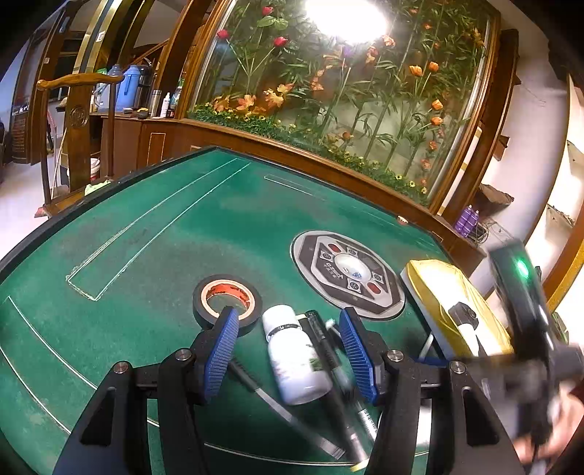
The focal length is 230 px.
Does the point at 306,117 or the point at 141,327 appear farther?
the point at 306,117

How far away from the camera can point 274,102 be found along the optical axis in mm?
1084

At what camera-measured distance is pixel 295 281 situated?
26.0 centimetres

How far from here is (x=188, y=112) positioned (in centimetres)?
113.1

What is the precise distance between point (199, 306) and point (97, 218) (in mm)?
204

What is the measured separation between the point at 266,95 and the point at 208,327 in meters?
1.32

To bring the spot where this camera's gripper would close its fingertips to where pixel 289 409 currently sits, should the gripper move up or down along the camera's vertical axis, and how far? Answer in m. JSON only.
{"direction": "down", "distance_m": 0.081}

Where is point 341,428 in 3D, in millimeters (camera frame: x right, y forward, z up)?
(39, 126, -131)

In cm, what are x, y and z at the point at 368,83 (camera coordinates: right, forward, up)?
(47.6, 98.9, 100.3)

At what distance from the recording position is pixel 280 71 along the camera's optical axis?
996 mm

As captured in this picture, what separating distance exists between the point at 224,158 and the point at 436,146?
4.542 ft

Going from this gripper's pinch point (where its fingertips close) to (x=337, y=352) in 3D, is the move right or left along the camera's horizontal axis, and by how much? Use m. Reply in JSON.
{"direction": "right", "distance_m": 0.045}

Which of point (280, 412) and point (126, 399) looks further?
point (280, 412)

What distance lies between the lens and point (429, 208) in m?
1.32

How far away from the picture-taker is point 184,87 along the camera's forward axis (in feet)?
3.29

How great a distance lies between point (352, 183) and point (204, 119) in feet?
3.28

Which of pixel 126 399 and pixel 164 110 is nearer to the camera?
pixel 126 399

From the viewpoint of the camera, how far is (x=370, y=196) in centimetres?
128.9

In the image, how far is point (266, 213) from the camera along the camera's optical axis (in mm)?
373

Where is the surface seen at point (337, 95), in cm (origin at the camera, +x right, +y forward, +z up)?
(29.0, 106.2, 91.7)

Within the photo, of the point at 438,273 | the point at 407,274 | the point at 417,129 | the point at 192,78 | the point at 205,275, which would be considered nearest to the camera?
the point at 205,275

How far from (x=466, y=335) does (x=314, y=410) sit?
23.5 centimetres

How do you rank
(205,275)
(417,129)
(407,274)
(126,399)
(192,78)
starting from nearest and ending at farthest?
(126,399), (205,275), (407,274), (192,78), (417,129)

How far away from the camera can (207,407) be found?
0.387ft

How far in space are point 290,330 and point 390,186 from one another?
1404 mm

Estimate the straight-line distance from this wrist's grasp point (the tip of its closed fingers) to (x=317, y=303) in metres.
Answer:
0.12

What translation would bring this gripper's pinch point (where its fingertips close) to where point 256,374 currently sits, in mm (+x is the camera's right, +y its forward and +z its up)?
(-24, 22, -59)
